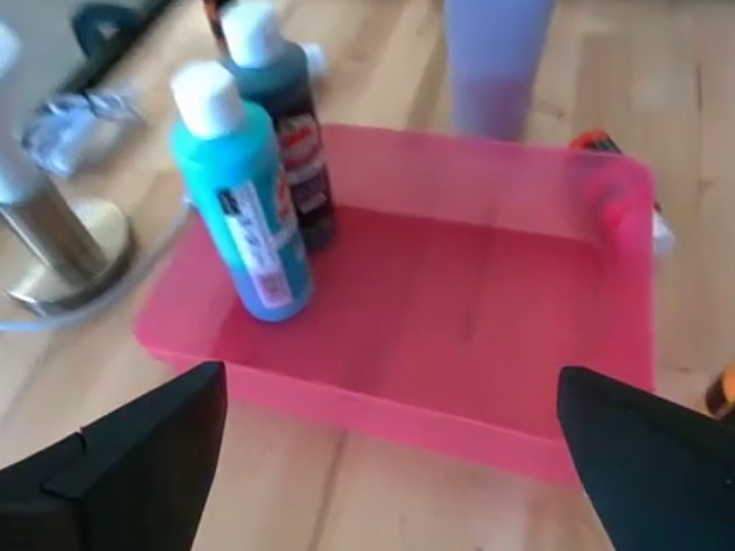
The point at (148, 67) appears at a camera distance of 556 mm.
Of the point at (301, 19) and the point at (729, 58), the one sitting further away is the point at (301, 19).
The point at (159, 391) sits 89 mm from the camera.
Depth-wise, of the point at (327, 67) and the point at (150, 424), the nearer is the point at (150, 424).
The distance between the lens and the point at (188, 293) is 327 mm.
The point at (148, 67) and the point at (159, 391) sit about 555 mm from each other.
